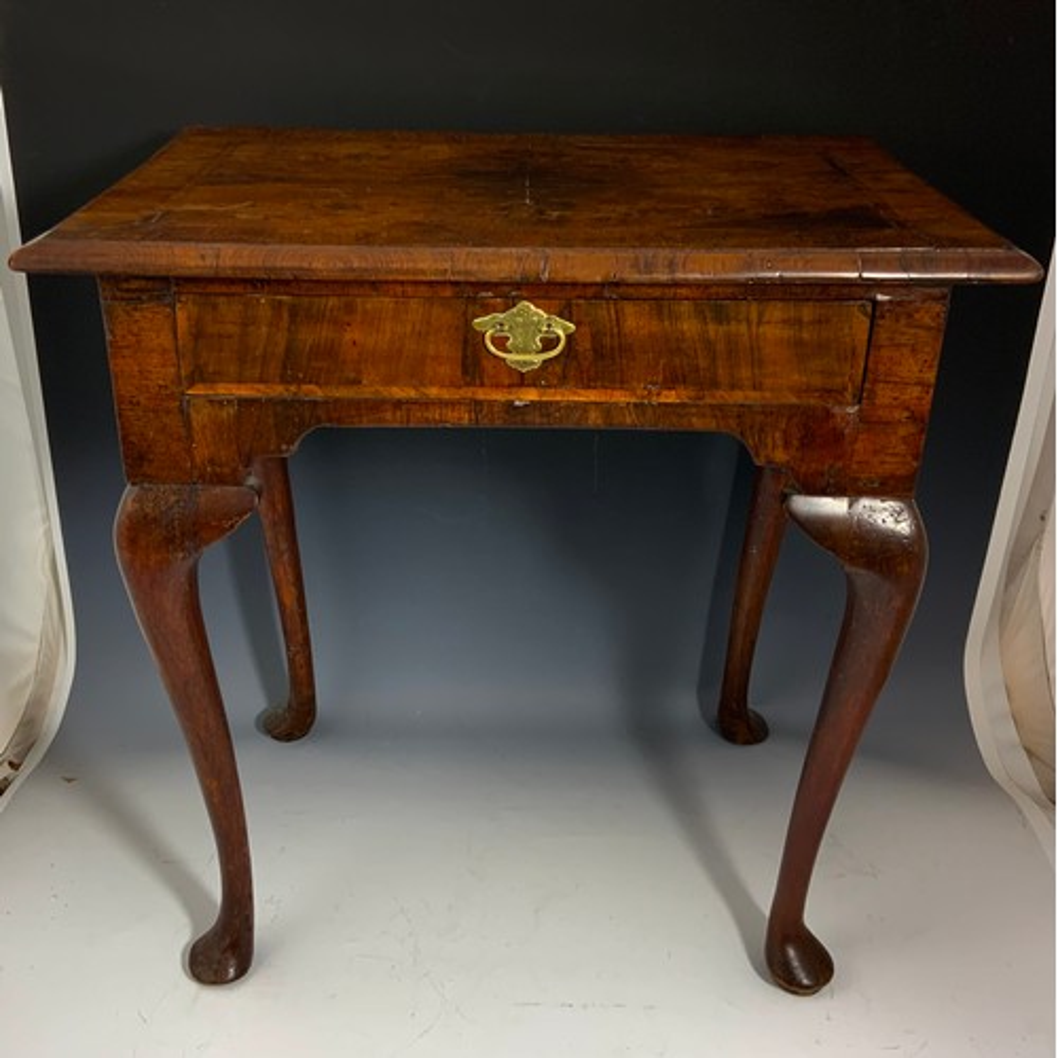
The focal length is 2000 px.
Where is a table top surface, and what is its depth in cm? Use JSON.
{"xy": [521, 214], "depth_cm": 159.2}
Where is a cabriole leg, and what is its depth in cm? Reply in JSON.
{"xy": [191, 680], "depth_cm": 167.8}
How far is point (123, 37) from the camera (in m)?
1.97
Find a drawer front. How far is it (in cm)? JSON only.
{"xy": [578, 371], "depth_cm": 155.0}
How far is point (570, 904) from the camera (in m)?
1.92
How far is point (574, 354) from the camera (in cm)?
154.4
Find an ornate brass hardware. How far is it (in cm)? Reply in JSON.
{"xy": [523, 335], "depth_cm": 153.0}
